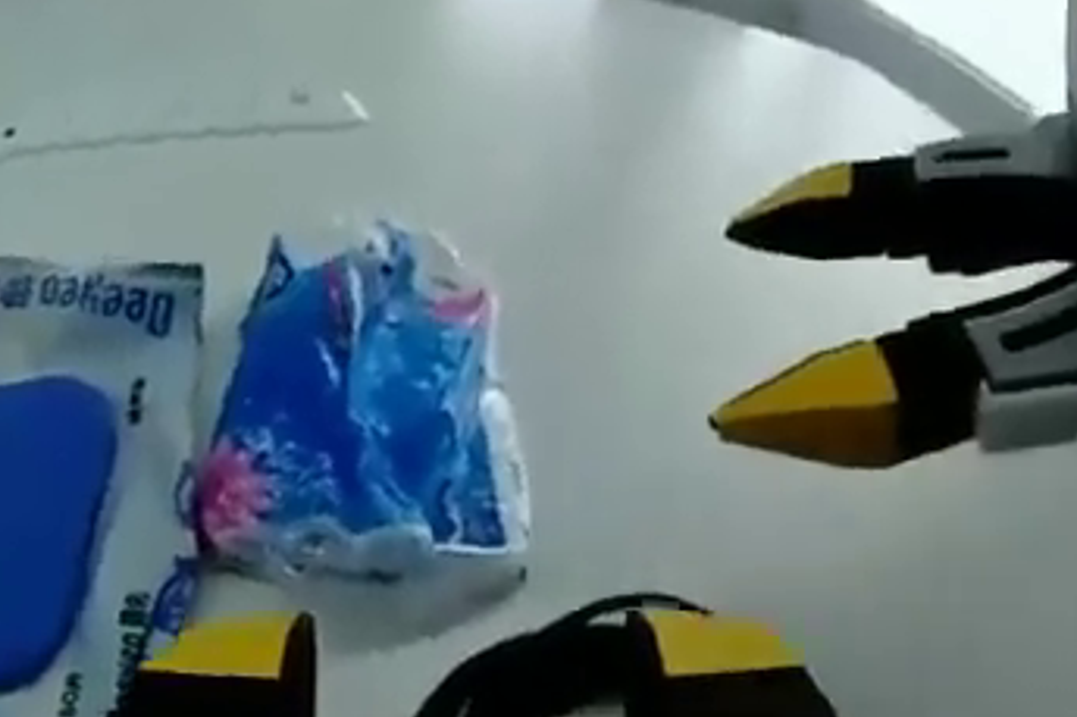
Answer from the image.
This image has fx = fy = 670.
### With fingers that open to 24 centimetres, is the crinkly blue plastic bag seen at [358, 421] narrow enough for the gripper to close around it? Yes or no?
yes

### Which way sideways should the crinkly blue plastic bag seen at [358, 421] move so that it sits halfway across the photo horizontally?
right

